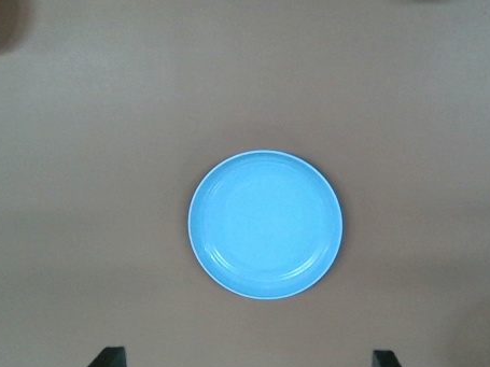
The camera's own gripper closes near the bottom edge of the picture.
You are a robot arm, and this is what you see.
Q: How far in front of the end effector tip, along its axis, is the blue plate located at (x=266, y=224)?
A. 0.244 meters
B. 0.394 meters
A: B
